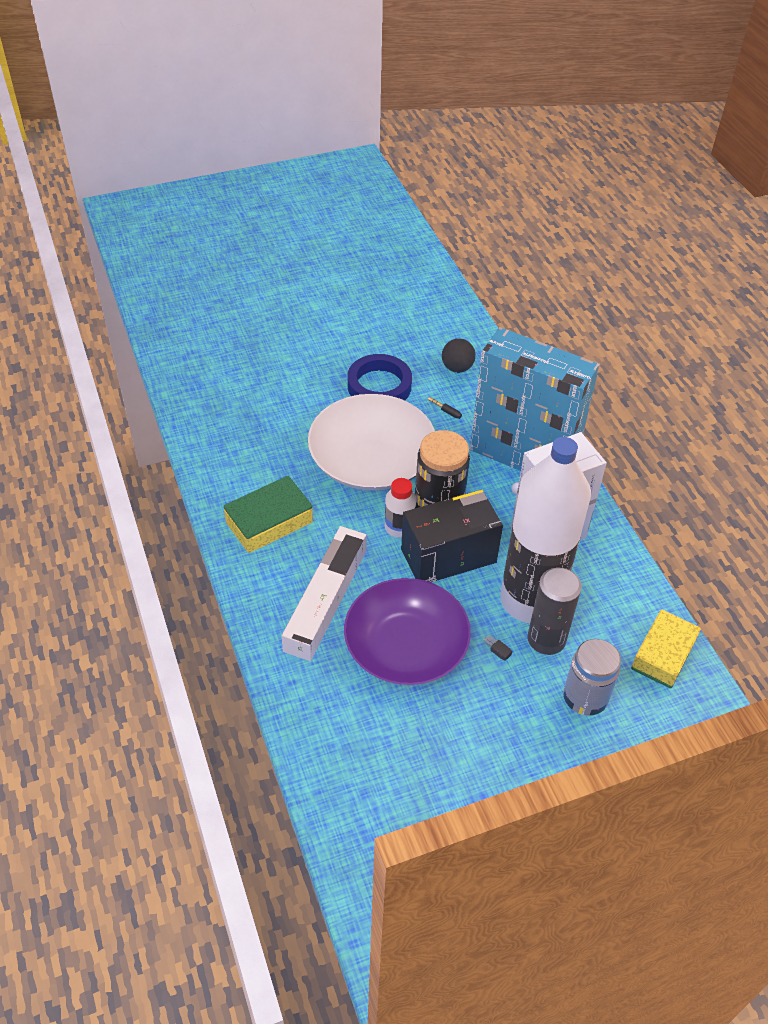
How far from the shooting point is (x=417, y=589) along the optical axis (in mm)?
1475

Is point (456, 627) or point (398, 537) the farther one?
point (398, 537)

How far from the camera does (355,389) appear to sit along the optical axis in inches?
67.95

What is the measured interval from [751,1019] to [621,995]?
83.0 centimetres

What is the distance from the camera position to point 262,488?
61.67 inches

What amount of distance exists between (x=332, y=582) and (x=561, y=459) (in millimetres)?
379

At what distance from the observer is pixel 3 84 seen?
65.62 inches

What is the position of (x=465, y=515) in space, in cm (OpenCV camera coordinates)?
(11.3, 0.5, 147.9)

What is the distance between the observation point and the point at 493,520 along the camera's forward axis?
4.838ft

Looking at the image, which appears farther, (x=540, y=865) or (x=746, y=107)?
(x=746, y=107)

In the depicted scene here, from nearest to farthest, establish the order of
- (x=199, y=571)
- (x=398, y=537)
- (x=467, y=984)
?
(x=467, y=984)
(x=398, y=537)
(x=199, y=571)

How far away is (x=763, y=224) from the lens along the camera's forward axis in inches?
134.26

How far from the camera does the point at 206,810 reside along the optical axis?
0.91m

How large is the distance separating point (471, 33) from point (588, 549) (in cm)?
265.4

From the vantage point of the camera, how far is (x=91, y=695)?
7.444 feet

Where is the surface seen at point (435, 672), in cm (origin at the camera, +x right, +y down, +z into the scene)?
(6.8, 21.1, 140.0)

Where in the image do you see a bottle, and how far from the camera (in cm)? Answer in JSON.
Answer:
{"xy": [398, 505], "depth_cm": 151.2}

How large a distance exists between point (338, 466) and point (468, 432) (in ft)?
0.73
